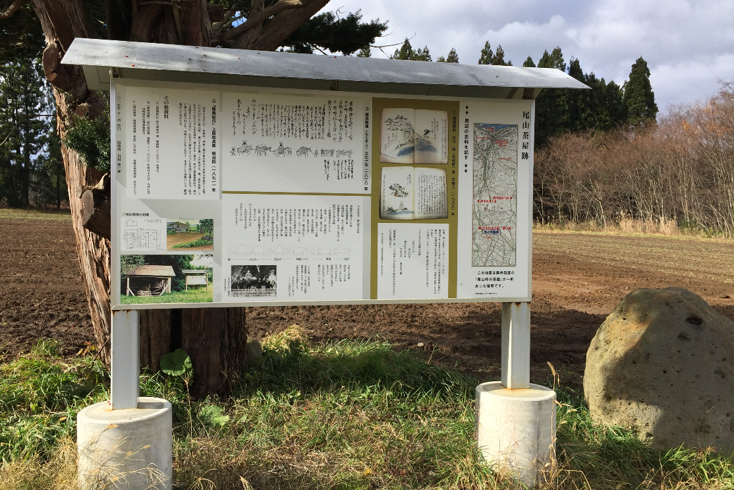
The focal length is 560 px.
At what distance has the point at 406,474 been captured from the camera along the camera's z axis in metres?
3.17

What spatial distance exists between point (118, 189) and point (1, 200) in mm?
41227

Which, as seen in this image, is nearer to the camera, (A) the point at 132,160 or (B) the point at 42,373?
(A) the point at 132,160

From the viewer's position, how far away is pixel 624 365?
3770 mm

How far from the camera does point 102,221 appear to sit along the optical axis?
327cm

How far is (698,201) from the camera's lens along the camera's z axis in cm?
2780

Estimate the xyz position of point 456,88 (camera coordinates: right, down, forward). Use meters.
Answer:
(0.55, -0.97, 3.45)

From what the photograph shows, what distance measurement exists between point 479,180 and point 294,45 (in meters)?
4.00

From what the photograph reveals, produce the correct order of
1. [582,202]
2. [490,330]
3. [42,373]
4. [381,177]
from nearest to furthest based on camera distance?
1. [381,177]
2. [42,373]
3. [490,330]
4. [582,202]

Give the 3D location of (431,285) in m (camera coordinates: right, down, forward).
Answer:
(0.38, 0.24, 3.25)

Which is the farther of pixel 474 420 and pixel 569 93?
pixel 569 93

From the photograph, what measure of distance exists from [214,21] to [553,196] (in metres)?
32.4

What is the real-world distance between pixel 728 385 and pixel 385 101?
2.82 metres

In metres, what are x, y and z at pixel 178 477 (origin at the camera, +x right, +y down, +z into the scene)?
(-1.02, 1.25, 2.98)

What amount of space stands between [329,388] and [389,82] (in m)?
2.26

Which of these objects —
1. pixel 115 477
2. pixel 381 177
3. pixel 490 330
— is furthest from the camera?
pixel 490 330

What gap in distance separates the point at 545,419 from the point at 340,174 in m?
1.79

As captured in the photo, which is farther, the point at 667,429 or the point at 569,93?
the point at 569,93

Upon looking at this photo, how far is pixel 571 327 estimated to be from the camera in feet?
23.7

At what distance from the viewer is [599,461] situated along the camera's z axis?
339 centimetres

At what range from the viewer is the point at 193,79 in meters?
3.27

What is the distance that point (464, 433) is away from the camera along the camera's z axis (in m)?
3.51

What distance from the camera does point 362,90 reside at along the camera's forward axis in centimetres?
342
